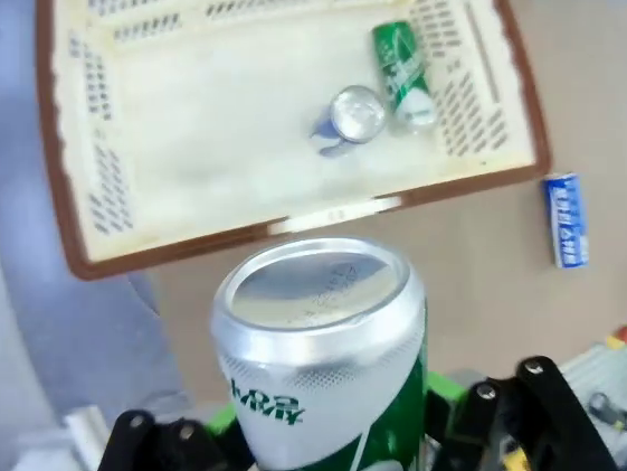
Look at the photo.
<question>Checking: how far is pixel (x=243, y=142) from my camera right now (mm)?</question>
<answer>about 454mm</answer>
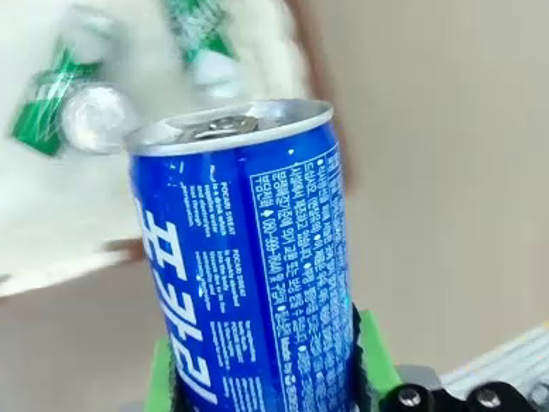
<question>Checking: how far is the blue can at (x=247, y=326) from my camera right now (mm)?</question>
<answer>about 109mm</answer>
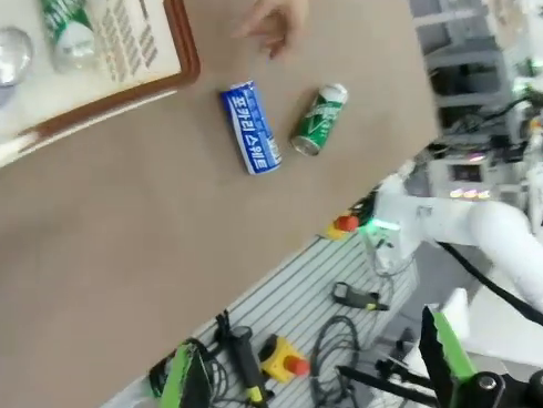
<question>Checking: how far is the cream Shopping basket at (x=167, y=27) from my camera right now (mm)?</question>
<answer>about 306mm</answer>
